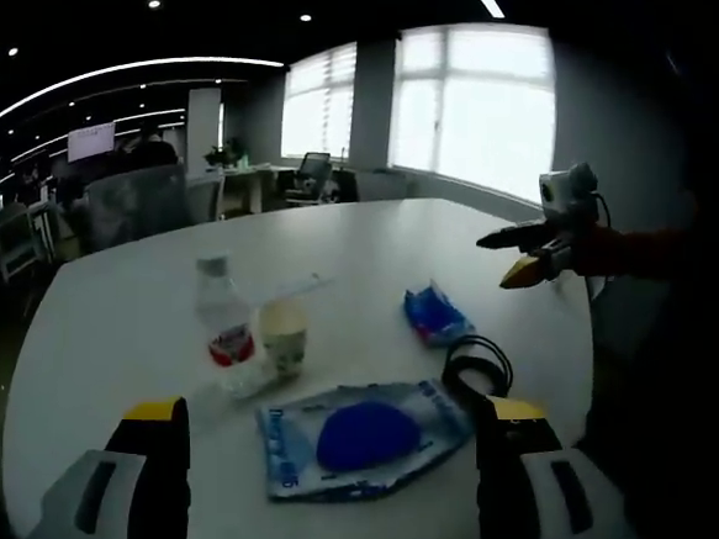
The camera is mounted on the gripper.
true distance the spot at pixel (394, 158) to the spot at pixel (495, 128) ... 1212 millimeters.
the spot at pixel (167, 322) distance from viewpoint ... 354 millimeters.
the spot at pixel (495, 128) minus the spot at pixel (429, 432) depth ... 1534 millimeters.
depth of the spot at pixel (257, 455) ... 200 millimeters.
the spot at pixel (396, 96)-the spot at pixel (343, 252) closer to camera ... The spot at pixel (343, 252).
